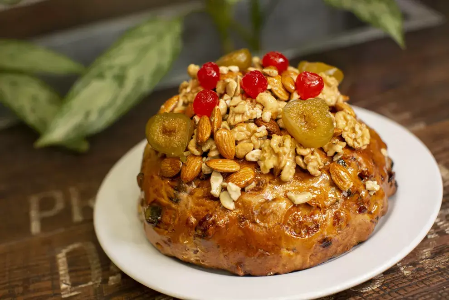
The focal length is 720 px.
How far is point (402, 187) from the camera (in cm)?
54.2
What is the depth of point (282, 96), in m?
0.52
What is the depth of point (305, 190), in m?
0.49
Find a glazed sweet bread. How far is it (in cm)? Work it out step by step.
Pixel: (261, 168)
Opposite edges: (139, 173), (391, 164)
Size in the image = sqrt((391 - 139)**2 + (173 - 164)**2) = 252 px
Physical size ~ 17.4 cm
Depth = focal length * physical size / size in the image = 720 * 17.4 / 252 = 49.7 cm
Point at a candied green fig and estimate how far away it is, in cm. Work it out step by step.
Pixel: (309, 122)
Opposite edges: (287, 103), (329, 140)
Size in the image = sqrt((329 - 287)**2 + (140 - 103)**2) = 56 px
Physical size ~ 3.8 cm
Depth = focal length * physical size / size in the image = 720 * 3.8 / 56 = 48.9 cm
